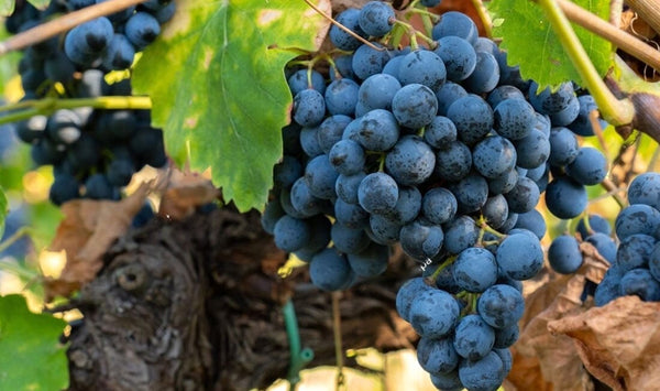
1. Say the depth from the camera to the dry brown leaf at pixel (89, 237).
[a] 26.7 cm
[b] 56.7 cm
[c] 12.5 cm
[b] 56.7 cm
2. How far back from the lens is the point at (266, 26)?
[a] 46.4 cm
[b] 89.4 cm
[a] 46.4 cm
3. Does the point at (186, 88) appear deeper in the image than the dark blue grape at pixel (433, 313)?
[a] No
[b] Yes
[b] Yes
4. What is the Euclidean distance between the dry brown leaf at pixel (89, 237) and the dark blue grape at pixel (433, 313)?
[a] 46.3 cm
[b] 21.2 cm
[b] 21.2 cm
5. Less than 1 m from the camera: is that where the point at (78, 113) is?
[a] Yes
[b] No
[a] Yes
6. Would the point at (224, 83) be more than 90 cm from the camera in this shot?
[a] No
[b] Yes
[a] No
